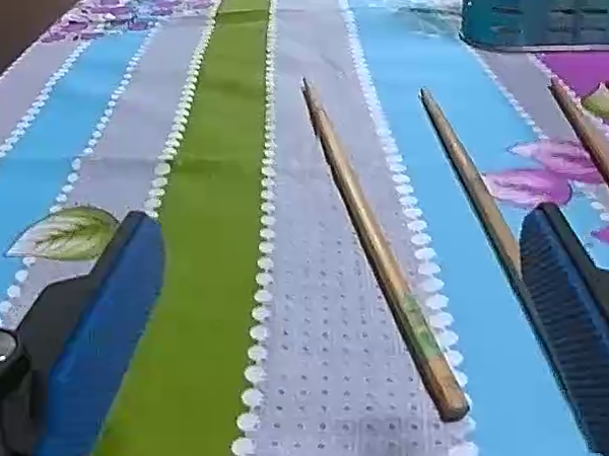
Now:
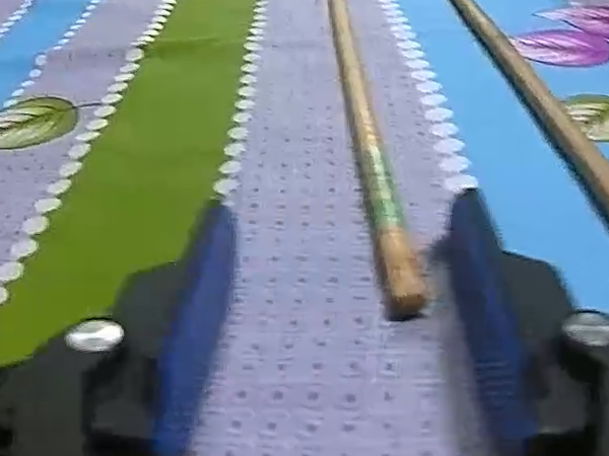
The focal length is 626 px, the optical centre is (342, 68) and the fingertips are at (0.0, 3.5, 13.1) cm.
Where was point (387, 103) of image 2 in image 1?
[387, 245]
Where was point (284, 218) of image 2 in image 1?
[311, 353]
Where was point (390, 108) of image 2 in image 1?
[388, 251]
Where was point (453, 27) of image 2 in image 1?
[438, 163]
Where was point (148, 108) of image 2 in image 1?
[184, 232]
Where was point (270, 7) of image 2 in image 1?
[279, 125]
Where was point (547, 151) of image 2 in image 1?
[516, 307]
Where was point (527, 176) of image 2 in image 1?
[495, 333]
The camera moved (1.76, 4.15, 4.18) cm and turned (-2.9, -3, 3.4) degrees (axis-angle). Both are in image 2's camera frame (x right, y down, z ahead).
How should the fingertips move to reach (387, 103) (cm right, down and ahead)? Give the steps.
Same point in image 1: (387, 245)
Lens distortion: small
With the camera's turn undone = (387, 245) rotated by (2.9, 3, -3.4) degrees = (429, 208)
Shift in y = 208 - 103 = 105 px
Pixels from centre = 208 - 68 = 140 px
Depth = (focal length × move down - pixels from centre × move ahead) / shift = (626 × 4.15 - 140 × 4.18) / 105 = (2597.9 - 585.2) / 105 = 2012.7 / 105 = 19.2 cm
Right of the camera = (x - centre x) × depth / focal length = (387 - 342) × 19.2 / 626 = 1.4 cm
Down from the camera = (y - centre y) × depth / focal length = (103 - 68) × 19.2 / 626 = 1.1 cm
From the fingertips = (right, down, depth) - fingertips = (1.4, 1.1, 19.2) - (0.0, 3.5, 13.1) = (1.4, -2.4, 6.1) cm
Between the fingers? no
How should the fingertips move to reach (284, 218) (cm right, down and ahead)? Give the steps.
Same point in image 1: (311, 353)
Lens distortion: too large to triangulate
Estimated depth ≈ 14.1 cm
Right of the camera = (x - centre x) × depth / focal length = (284 - 342) × 14.1 / 626 = -1.3 cm
Down from the camera = (y - centre y) × depth / focal length = (218 - 68) × 14.1 / 626 = 3.4 cm
From the fingertips = (right, down, depth) - fingertips = (-1.3, 3.4, 14.1) - (0.0, 3.5, 13.1) = (-1.3, -0.1, 1.0) cm
Between the fingers? maybe
